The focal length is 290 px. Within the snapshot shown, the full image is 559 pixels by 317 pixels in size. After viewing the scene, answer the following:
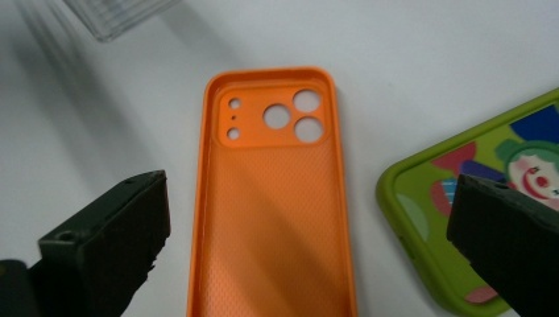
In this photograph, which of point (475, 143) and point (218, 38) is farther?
point (218, 38)

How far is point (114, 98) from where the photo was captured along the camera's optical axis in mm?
188

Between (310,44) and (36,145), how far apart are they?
0.188 m

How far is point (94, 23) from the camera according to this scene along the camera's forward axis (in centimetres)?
21.2

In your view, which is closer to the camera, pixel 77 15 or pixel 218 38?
pixel 218 38

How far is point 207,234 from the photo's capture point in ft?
0.487

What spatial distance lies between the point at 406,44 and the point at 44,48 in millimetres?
258

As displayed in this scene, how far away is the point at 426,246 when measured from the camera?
0.424ft

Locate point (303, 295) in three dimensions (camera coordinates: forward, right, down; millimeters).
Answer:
(134, 12, 64)

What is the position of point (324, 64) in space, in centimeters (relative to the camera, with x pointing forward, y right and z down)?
(18.3, 2.9, -6.1)

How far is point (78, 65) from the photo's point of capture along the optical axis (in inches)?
7.94

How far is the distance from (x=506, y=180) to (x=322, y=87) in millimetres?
106

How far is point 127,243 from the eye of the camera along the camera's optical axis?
65mm

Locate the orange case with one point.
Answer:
(274, 198)

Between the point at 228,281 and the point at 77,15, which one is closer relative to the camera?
the point at 228,281

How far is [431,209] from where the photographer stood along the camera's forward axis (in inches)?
5.32

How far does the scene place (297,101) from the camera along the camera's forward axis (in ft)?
0.574

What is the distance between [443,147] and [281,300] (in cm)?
11.0
